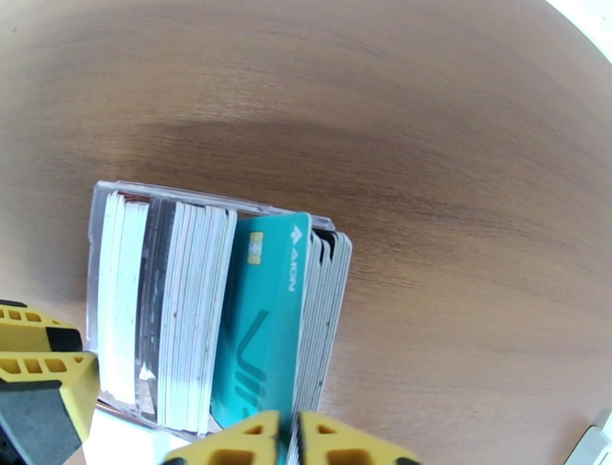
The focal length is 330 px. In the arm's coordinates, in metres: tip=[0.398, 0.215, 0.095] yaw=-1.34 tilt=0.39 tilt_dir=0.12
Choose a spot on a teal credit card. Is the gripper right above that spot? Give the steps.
Teal credit card: at (253, 380)
Where the gripper would land: (307, 405)
Gap right in the picture: about -0.017 m
Gap up in the picture: about 0.007 m
Picture right, in the arm's axes = (cos(yaw), sin(yaw)) = (cos(-1.34), sin(-1.34)) = (0.229, -0.973)
Picture up, in the arm's axes = (-sin(yaw), cos(yaw)) = (0.973, 0.229)
Move = gap right * picture right + gap up * picture up = -0.017 * (0.229, -0.973) + 0.007 * (0.973, 0.229) = (0.003, 0.018) m
New position = tip + move = (0.398, 0.215) + (0.003, 0.018) = (0.401, 0.233) m
Distance to move = sqrt(0.003^2 + 0.018^2) = 0.018 m
Lined up (within 0.02 m)? 0.018 < 0.02, so yes
